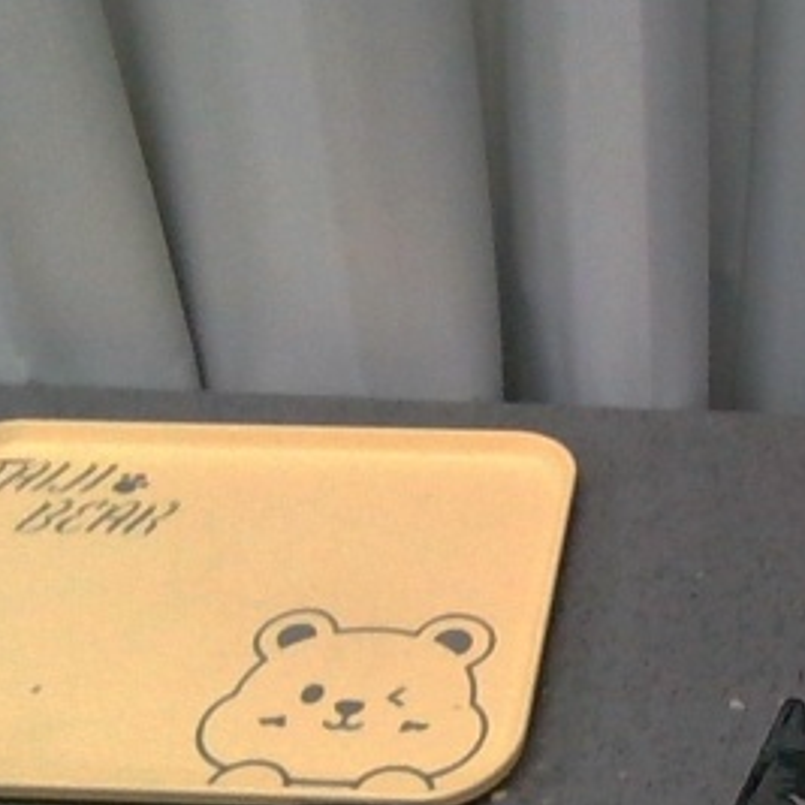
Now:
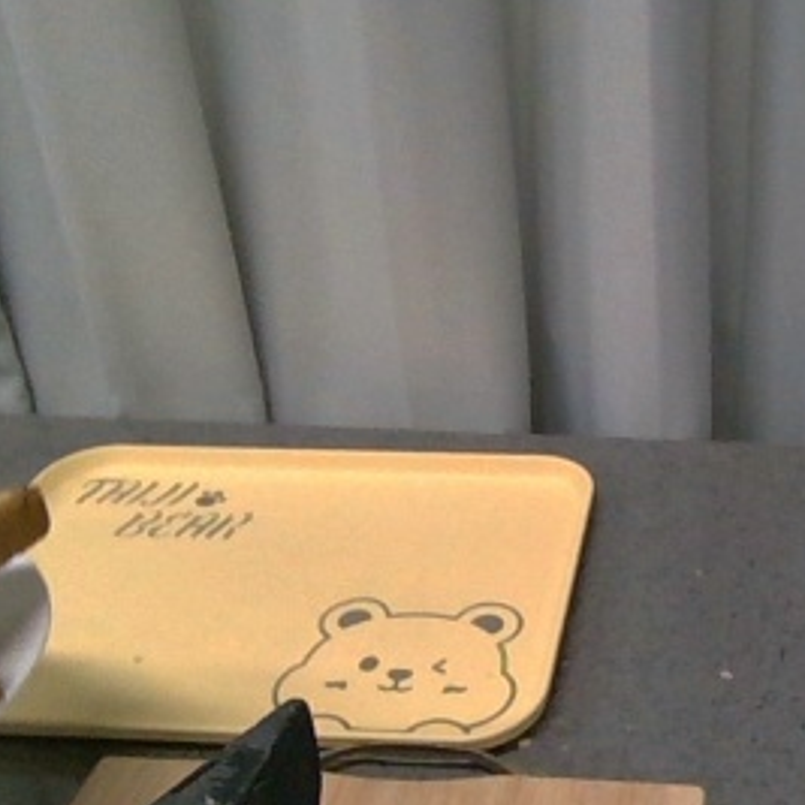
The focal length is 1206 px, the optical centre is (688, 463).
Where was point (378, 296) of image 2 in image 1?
[323, 247]
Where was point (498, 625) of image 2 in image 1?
[467, 643]
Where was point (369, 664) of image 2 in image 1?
[312, 695]
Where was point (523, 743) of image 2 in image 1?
[496, 796]
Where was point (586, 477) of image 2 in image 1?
[567, 457]
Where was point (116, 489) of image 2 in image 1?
[20, 473]
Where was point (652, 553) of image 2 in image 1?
[645, 549]
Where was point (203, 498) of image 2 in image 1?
[122, 484]
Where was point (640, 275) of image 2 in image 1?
[628, 222]
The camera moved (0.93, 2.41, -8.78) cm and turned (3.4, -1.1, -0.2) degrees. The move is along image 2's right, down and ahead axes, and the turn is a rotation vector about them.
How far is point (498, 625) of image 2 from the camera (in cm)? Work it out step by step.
Same point in image 1: (467, 643)
Lens distortion: small
With the camera's turn undone = (467, 643) rotated by (-3.4, 1.1, 0.2) degrees = (488, 715)
Shift in y = 715 − 625 = 90 px
Pixels from centre = 715 − 463 = 252 px
Depth = (focal length × move down − pixels from centre × move ahead) ÷ shift = (1206 × 2.41 − 252 × (-8.78)) ÷ 90 = (2906.46 − (-2212.56)) ÷ 90 = 5119.02 ÷ 90 = 56.9 cm
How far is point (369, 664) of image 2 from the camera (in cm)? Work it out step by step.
Same point in image 1: (312, 695)
Lens distortion: small
With the camera's turn undone = (312, 695) rotated by (-3.4, 1.1, 0.2) degrees = (332, 767)
Shift in y = 767 − 664 = 103 px
Pixels from centre = 767 − 463 = 304 px
Depth = (focal length × move down − pixels from centre × move ahead) ÷ shift = (1206 × 2.41 − 304 × (-8.78)) ÷ 103 = (2906.46 − (-2669.12)) ÷ 103 = 5575.58 ÷ 103 = 54.1 cm
